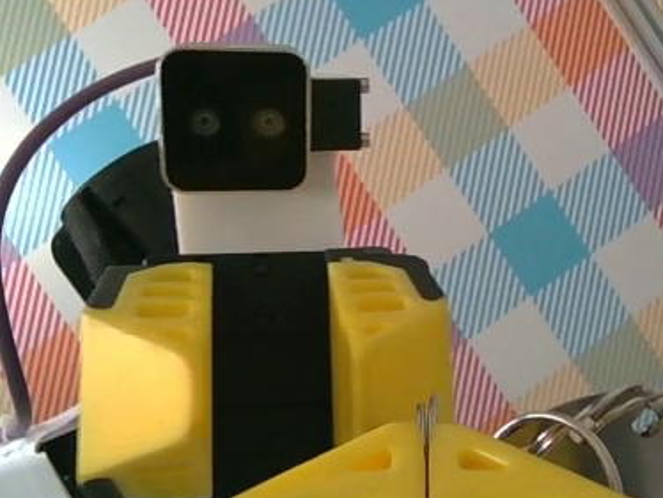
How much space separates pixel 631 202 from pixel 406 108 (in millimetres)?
284

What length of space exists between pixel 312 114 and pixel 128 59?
63.7 centimetres

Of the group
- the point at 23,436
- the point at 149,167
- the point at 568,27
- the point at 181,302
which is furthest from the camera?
the point at 568,27

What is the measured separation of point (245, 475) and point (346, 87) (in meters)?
0.11

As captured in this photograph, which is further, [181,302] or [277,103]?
[277,103]

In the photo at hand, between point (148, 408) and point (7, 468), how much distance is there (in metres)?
0.25

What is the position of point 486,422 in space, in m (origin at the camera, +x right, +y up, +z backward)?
(0.176, -0.196, -0.788)

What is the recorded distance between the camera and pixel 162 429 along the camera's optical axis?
0.421ft

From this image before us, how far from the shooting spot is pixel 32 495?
34.0cm

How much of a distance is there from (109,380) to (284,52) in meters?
0.10

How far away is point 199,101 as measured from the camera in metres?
0.20

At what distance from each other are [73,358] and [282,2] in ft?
1.48

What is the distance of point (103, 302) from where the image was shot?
15.5 cm

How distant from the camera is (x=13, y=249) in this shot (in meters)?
0.79

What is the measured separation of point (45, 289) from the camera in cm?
79.3

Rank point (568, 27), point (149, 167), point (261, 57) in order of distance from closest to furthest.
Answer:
point (261, 57), point (149, 167), point (568, 27)

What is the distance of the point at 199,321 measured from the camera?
5.73 inches

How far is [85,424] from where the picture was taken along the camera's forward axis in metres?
0.14

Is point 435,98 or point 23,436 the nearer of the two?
point 23,436

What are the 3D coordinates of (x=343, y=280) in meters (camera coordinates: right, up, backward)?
(0.003, -0.008, -0.175)

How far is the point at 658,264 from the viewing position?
2.552 ft

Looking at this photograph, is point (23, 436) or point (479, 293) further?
point (479, 293)

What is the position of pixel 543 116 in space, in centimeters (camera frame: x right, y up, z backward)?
(24.4, 15.3, -77.2)
